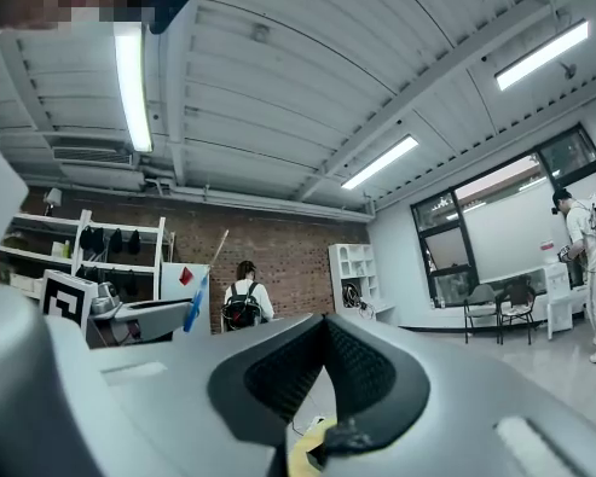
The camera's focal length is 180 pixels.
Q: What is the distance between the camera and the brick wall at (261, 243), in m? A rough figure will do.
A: 2.9 metres
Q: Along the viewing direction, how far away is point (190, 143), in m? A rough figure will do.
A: 1.9 metres
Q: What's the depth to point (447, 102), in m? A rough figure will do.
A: 1.2 metres
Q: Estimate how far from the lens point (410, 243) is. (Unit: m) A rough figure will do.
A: 3.1 metres
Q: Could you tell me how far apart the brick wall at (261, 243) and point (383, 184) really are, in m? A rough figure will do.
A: 2.4 metres
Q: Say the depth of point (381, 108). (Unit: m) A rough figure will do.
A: 1.5 metres
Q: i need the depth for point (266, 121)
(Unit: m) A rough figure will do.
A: 1.7 metres
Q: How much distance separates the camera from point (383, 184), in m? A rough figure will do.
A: 3.0 metres
